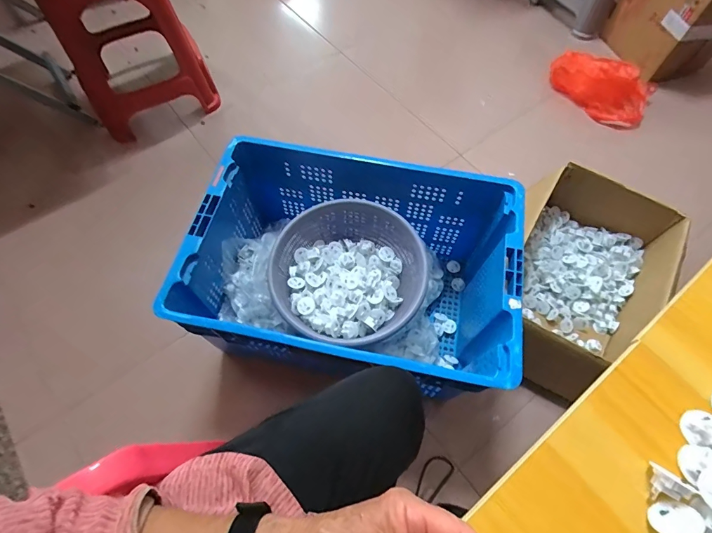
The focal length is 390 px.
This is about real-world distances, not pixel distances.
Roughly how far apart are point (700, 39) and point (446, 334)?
1.260m

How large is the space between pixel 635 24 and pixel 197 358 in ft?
5.590

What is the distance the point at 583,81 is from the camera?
1228 mm

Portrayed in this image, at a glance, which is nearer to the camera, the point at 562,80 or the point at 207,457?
the point at 207,457

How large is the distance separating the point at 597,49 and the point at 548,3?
268 millimetres

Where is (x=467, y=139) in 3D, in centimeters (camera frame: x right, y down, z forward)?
(33.6, -38.2, 118.4)

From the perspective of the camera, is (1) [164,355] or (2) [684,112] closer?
(1) [164,355]

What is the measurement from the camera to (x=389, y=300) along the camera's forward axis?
0.764 m

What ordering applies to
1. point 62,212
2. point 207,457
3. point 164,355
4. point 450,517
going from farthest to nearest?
point 62,212
point 164,355
point 207,457
point 450,517

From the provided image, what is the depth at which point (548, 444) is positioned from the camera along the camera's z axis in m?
0.329

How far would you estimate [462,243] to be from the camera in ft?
3.091

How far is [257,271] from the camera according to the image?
77.1cm

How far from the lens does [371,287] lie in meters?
0.754

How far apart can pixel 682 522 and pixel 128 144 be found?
131.8 cm

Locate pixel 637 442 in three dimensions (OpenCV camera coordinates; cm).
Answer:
(23.8, 14.9, 33.1)

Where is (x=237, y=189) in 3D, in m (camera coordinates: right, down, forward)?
(-0.236, -0.153, 0.783)

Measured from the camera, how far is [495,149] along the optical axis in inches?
47.07

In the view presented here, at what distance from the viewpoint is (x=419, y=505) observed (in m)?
0.270

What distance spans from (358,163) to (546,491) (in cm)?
64.4

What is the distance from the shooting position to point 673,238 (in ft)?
2.944

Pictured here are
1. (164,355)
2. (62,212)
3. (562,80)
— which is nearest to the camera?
(164,355)

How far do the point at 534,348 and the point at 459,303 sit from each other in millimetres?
205
